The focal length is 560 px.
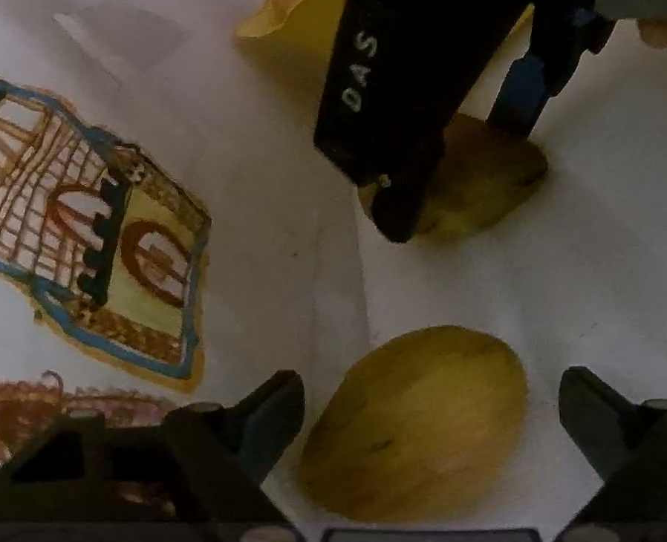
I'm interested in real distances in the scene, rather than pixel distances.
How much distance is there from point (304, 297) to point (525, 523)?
0.12m

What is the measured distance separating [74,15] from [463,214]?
0.19 metres

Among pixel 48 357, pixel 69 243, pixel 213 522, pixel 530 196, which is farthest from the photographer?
pixel 530 196

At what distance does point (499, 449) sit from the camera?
0.438 ft

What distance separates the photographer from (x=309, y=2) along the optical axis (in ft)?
0.79

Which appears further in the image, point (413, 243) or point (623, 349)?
point (413, 243)

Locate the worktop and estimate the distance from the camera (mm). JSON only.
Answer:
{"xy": [648, 253], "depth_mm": 155}

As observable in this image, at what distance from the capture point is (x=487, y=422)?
0.13 m

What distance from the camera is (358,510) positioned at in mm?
139

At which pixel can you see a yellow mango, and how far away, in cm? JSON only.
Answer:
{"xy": [418, 424], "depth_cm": 13.4}

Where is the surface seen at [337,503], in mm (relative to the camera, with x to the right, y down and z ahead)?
(-1, 63, 141)

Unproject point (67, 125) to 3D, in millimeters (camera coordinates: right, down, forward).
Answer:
(-92, -47, 167)

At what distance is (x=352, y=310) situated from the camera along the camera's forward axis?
23.7 cm

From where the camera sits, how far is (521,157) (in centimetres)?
20.6

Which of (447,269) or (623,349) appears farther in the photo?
(447,269)

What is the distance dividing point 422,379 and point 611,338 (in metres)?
0.06

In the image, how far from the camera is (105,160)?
0.17 meters

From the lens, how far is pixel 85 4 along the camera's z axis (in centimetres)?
21.1
